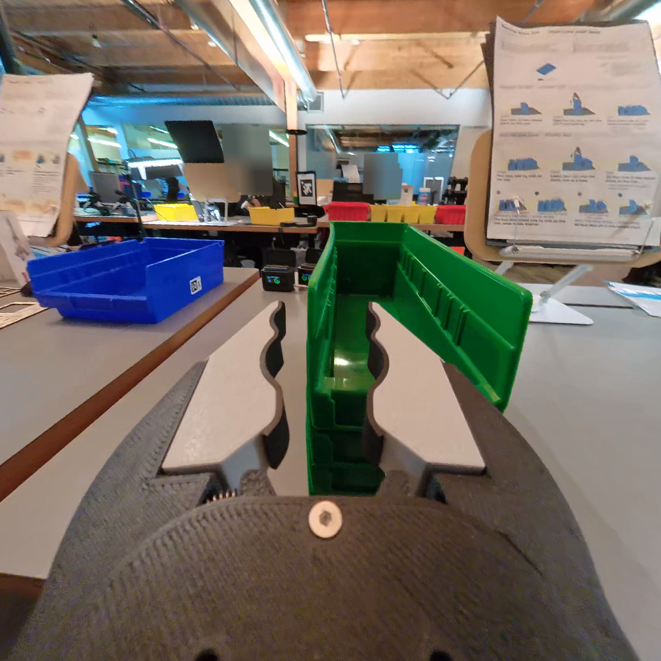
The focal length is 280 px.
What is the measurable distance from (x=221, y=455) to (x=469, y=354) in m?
0.153

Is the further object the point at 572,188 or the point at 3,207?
the point at 3,207

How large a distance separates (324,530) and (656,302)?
100.8cm

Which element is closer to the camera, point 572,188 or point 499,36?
point 572,188

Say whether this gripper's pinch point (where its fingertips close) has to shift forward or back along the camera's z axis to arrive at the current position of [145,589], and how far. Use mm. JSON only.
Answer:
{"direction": "back", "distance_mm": 111}

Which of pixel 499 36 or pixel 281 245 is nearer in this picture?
pixel 499 36

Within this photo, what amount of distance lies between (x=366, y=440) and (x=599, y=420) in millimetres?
380

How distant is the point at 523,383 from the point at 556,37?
2.185 ft

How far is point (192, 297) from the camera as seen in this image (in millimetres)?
587

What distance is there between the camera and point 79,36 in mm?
4949

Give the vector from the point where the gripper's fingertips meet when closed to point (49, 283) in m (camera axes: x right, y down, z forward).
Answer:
(-0.493, -0.069, 0.335)

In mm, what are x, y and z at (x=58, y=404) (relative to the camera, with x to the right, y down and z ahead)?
(-296, 80, 301)

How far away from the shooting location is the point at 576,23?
0.526 metres

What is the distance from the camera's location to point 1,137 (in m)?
0.715

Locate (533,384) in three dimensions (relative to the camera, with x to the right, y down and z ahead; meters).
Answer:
(0.270, 0.071, 0.370)

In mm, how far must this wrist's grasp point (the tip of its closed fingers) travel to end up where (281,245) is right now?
1878

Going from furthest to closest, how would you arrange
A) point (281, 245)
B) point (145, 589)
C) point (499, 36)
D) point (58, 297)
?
point (281, 245) > point (499, 36) > point (58, 297) > point (145, 589)

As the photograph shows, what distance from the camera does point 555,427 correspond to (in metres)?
0.300

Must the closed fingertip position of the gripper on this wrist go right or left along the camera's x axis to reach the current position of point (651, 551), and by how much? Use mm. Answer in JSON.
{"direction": "right", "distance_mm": 228}

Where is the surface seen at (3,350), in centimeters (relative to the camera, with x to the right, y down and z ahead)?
(-46.6, 2.9, 39.6)

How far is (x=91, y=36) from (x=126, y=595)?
8347 millimetres

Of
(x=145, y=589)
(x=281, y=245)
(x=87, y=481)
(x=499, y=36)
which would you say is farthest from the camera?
(x=281, y=245)

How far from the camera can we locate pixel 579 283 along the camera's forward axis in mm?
2366

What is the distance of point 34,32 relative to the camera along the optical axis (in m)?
4.482

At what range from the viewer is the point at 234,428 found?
0.233 feet

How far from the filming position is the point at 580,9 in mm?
3828

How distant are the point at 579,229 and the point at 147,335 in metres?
0.748
